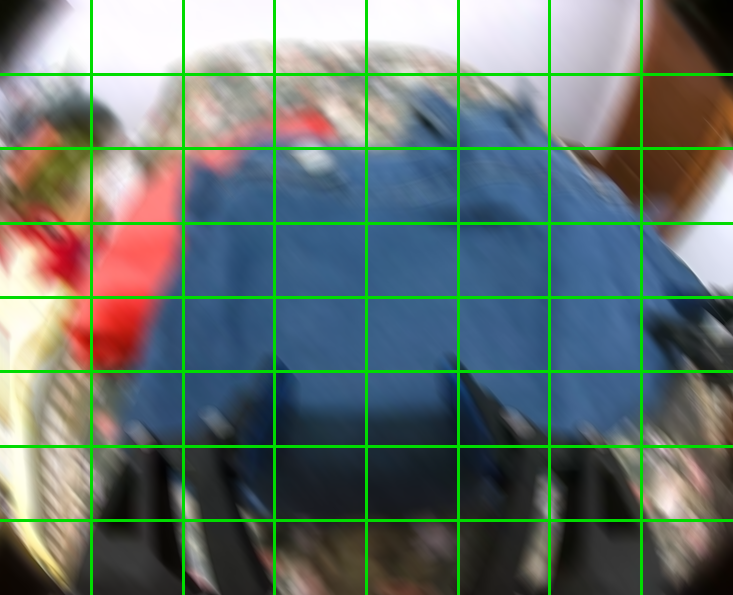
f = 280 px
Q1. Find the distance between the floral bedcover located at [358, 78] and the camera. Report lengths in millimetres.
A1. approximately 342 millimeters

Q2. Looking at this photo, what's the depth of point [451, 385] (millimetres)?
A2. approximately 100 millimeters

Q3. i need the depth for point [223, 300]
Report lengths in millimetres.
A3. approximately 129 millimeters

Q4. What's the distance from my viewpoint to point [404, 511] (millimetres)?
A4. approximately 98 millimeters

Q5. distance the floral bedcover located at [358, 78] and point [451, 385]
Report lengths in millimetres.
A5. approximately 447 millimeters

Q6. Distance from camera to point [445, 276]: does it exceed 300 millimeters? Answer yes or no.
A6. no

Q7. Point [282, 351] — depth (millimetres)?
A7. approximately 124 millimeters

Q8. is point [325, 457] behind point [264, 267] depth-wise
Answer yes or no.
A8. no

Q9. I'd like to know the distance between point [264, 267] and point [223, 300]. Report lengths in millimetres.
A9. approximately 27 millimeters

